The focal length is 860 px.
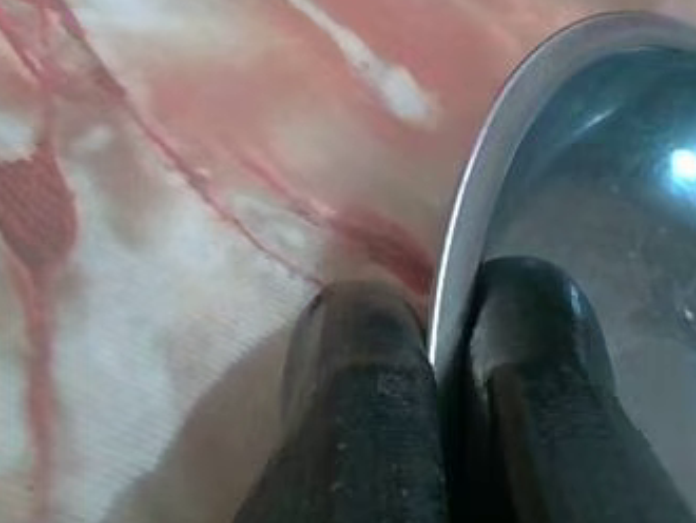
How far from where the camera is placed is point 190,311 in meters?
0.143

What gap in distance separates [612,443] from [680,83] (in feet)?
0.420

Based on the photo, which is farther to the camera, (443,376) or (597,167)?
(597,167)

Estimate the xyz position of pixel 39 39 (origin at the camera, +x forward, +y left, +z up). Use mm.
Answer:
(157, 56, 40)

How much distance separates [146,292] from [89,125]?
3.4 centimetres

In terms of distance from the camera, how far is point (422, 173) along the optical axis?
19.3 cm

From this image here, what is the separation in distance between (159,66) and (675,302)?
0.399ft

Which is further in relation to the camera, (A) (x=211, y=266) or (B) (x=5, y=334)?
(A) (x=211, y=266)

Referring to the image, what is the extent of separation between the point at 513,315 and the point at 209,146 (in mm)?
92

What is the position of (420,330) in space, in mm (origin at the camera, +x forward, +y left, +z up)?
(91, -8, -7)

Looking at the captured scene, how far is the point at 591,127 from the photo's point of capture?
174 mm

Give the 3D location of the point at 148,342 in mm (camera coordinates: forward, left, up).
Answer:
(136, 31, -13)

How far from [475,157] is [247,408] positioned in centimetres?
5.6

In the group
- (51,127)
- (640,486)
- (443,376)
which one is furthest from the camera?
(51,127)

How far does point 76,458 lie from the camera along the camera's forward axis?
121 mm

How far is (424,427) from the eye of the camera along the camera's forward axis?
0.070m

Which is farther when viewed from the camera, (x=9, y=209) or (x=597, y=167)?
(x=597, y=167)

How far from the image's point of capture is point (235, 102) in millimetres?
174

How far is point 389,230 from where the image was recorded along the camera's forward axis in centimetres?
17.7

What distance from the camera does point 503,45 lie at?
24.1cm

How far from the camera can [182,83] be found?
0.170 m

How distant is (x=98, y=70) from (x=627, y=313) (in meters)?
0.116

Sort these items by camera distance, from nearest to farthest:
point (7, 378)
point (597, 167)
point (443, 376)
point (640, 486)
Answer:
point (640, 486) < point (443, 376) < point (7, 378) < point (597, 167)
